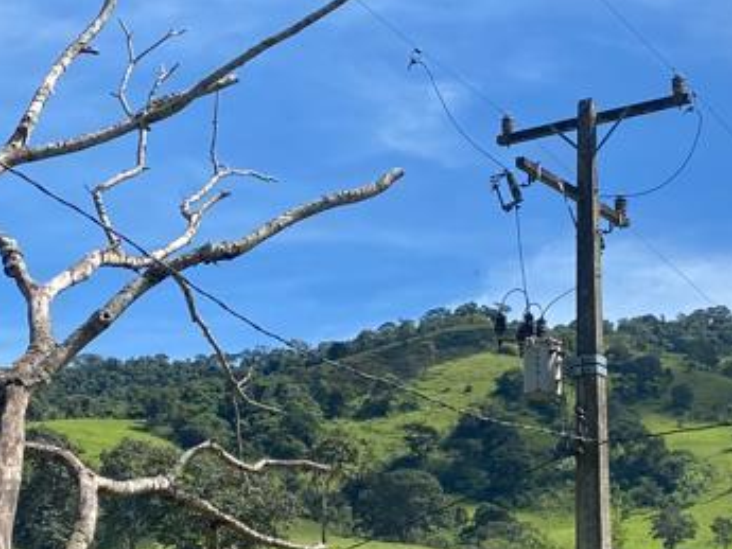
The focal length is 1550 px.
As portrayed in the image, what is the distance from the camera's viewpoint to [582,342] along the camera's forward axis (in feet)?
46.1

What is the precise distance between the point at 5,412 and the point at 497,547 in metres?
60.2

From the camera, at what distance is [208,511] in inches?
451

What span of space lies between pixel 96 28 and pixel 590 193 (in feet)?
17.3

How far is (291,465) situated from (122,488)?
4.78ft

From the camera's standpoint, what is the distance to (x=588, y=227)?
571 inches

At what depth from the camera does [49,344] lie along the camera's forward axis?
35.6 ft

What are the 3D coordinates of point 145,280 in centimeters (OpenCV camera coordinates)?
(-157, 5, 1119)

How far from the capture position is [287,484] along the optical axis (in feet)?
209

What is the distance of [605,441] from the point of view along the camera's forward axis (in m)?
13.3

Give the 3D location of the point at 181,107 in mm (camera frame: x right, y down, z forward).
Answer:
(-1234, -1120, 10554)

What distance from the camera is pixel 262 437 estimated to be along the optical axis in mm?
78564

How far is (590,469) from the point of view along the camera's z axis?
13.5m

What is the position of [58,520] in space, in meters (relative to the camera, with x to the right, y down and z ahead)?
(-10.16, 8.17, 51.66)

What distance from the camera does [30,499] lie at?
5638 centimetres
